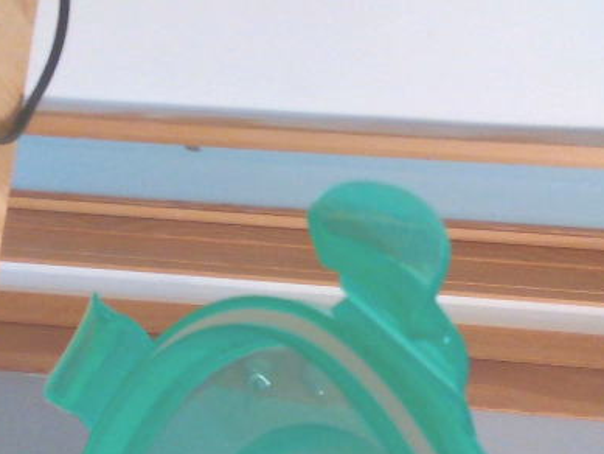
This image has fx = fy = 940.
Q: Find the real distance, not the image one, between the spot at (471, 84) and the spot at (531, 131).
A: I get 98 millimeters.
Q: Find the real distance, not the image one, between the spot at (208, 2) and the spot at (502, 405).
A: I get 906 millimeters.
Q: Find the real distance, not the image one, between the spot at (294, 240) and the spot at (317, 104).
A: I get 626 millimeters.
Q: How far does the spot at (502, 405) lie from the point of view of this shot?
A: Depth: 1386 millimeters.
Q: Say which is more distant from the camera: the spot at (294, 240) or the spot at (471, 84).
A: It would be the spot at (294, 240).
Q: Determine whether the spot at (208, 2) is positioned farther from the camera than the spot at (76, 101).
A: No
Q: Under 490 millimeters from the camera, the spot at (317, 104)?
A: No
